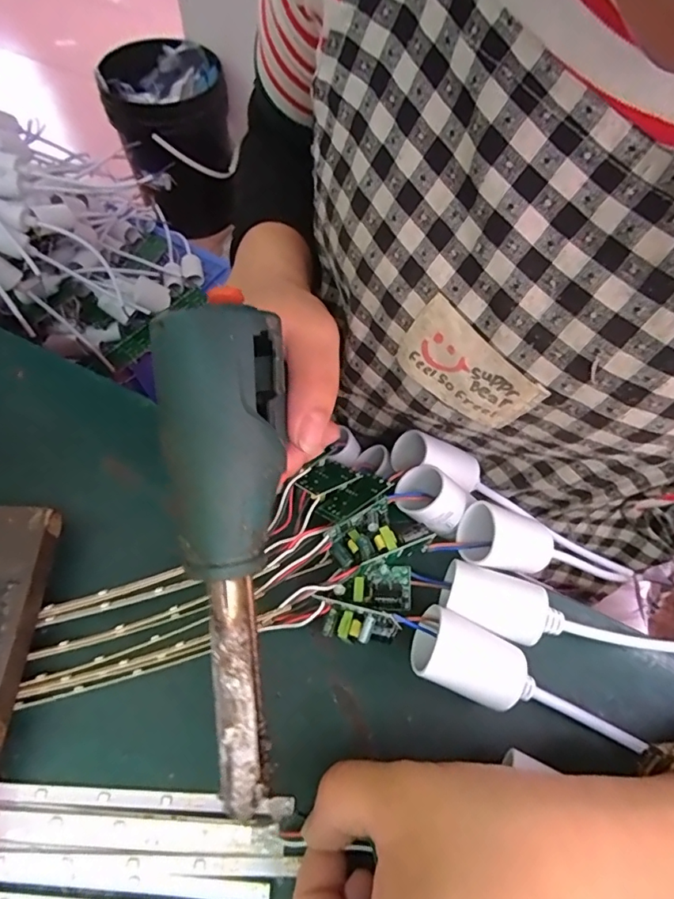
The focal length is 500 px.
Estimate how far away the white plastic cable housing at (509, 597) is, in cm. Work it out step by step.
Endpoints: (444, 583), (562, 628)
Physical size ~ 5.7 cm
Apparent size = sqrt((562 - 444)**2 + (628 - 583)**2) = 126 px
Distance = focal length * physical size / apparent size = 500 * 5.7 / 126 = 22.6 cm
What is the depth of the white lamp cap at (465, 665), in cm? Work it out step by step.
Endpoints: (414, 634), (531, 689)
Physical size ~ 5.5 cm
Apparent size = sqrt((531 - 414)**2 + (689 - 634)**2) = 129 px
Distance = focal length * physical size / apparent size = 500 * 5.5 / 129 = 21.3 cm
